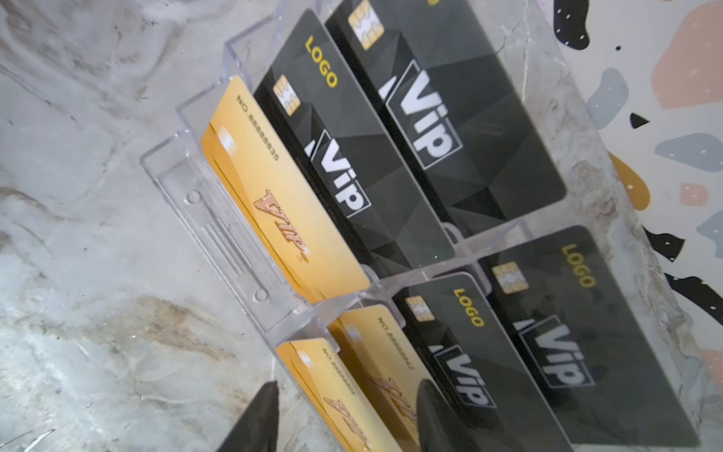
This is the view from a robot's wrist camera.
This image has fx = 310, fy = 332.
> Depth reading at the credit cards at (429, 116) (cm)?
10.1cm
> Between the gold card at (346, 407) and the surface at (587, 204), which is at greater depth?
The surface at (587, 204)
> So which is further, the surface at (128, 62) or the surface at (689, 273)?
The surface at (689, 273)
